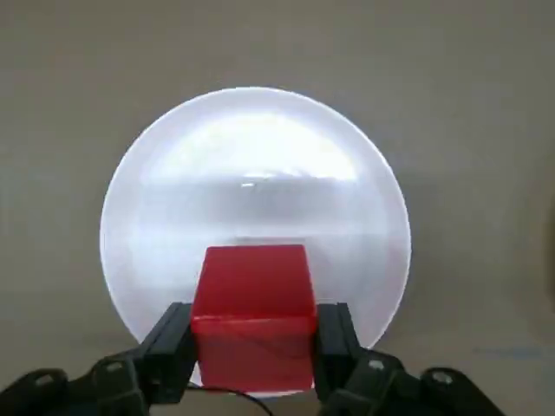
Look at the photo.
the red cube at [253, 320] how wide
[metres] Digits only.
0.045
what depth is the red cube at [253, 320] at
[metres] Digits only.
0.122
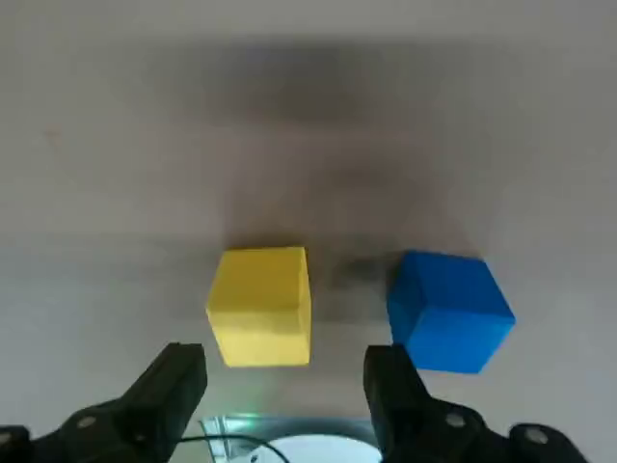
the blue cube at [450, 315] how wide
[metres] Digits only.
0.073
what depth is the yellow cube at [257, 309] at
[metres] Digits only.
0.182
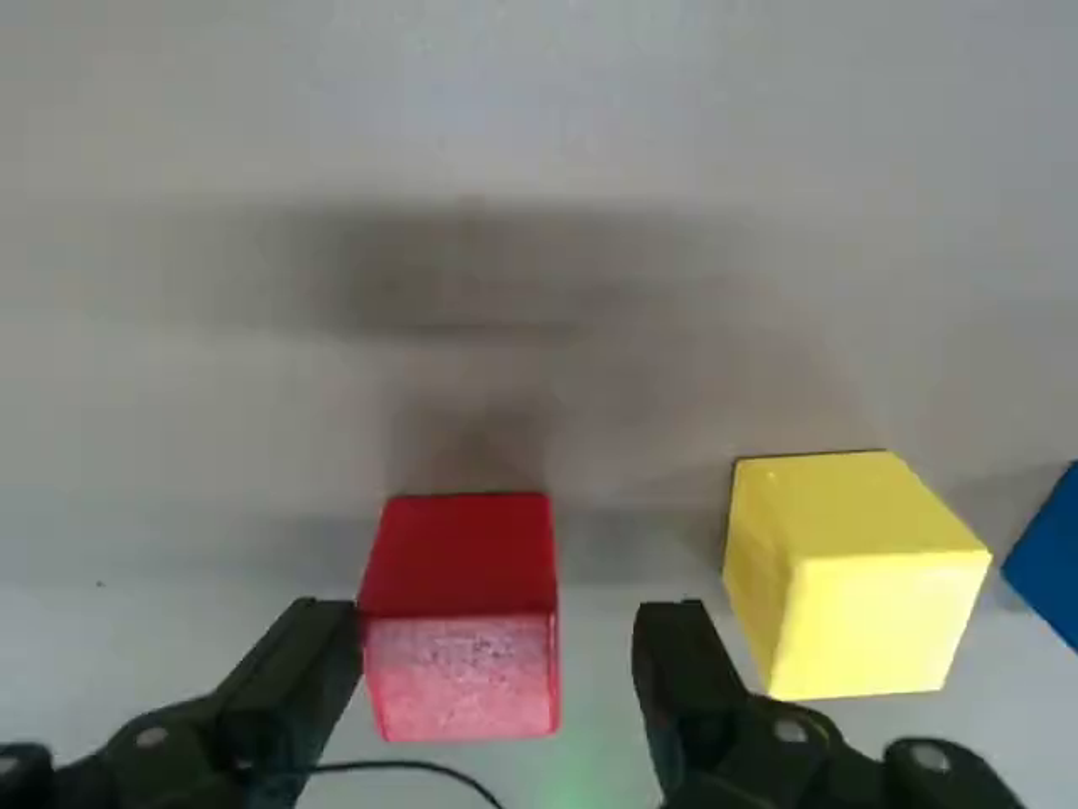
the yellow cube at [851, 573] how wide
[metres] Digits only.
0.070
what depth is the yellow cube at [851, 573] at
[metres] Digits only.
0.153
